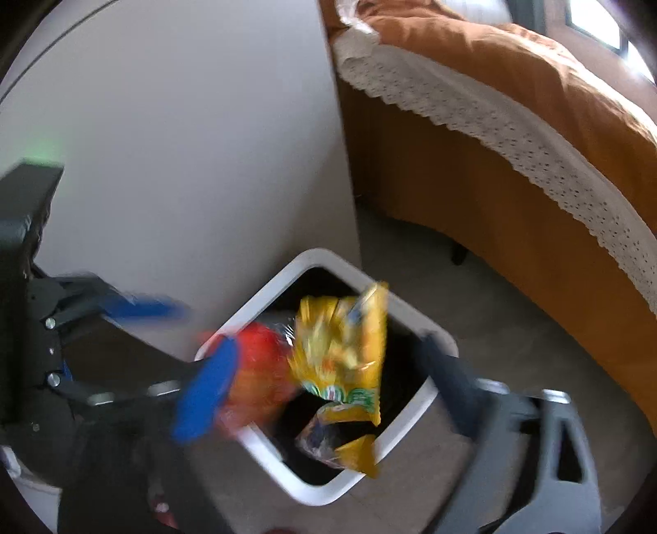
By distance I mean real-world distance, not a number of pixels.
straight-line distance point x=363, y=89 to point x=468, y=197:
23 centimeters.
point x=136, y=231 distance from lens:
16 centimeters.
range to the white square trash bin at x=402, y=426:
18 centimeters.
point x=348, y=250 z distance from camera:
42 centimeters.
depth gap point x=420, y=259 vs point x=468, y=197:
27 centimeters.
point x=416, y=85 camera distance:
24 centimeters.
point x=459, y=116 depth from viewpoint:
23 centimeters.
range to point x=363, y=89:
28 centimeters.
